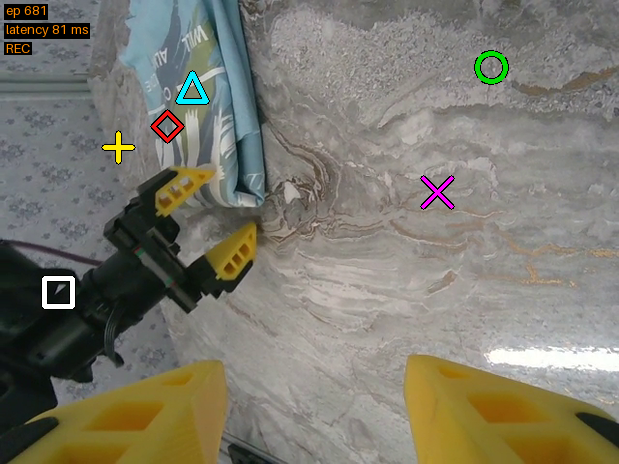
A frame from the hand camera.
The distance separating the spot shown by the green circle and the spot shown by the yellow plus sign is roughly 67.2 cm.
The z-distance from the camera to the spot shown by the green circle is 17.5 cm.
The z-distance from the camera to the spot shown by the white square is 28.7 cm.
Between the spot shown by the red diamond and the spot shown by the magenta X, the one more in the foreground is the spot shown by the magenta X.
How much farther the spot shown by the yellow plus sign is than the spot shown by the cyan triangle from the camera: 34.5 cm.
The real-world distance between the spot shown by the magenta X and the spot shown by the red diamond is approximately 30.6 cm.
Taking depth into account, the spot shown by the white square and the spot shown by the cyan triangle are 20.3 cm apart.
